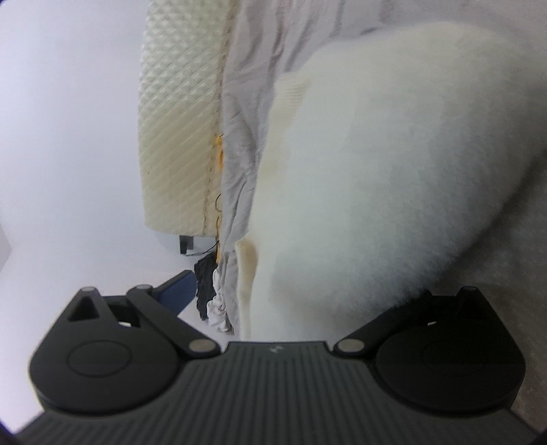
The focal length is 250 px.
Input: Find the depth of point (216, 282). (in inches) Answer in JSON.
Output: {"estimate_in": 50.9}
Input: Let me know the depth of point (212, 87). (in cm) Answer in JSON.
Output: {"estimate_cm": 89.0}
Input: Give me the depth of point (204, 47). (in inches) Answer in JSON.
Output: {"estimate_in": 31.2}
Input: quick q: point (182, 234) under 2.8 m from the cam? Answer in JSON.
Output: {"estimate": true}
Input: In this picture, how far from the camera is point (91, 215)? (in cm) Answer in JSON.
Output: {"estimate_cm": 120.2}
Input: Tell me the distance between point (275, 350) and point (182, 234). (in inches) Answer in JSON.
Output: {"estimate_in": 52.0}
